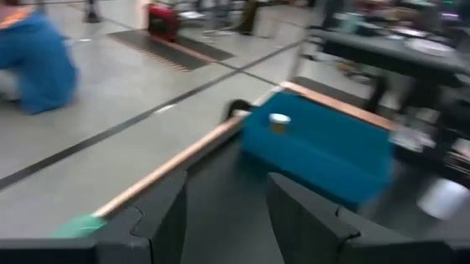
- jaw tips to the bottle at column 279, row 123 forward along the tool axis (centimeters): 41.5
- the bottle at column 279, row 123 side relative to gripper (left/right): right
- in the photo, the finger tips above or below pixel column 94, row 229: above
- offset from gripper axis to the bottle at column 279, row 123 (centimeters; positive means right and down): 13.6, 10.4
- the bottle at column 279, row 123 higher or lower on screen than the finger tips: higher
